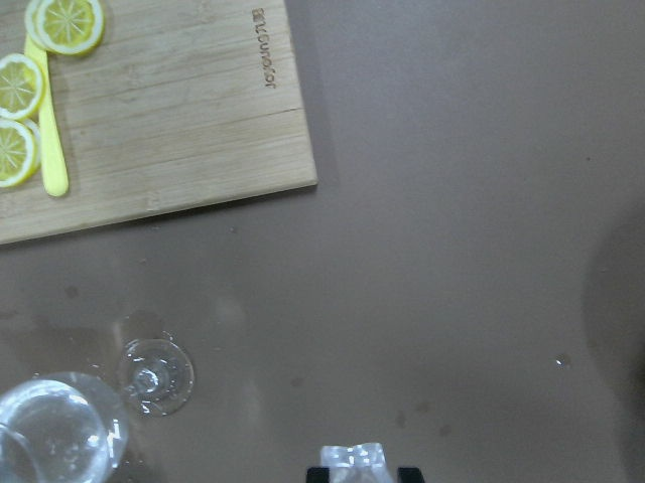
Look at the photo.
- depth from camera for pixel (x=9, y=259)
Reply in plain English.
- Looks like 430 mm.
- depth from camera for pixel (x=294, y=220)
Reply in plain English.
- Looks like 410 mm.
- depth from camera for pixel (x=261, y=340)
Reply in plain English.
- Looks like 410 mm.
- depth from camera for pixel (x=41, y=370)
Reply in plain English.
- Looks like 424 mm.
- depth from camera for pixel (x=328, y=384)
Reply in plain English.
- Looks like 405 mm.
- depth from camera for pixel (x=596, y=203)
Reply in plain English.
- Looks like 390 mm.
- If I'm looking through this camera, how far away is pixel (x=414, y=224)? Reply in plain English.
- 402 mm from the camera.
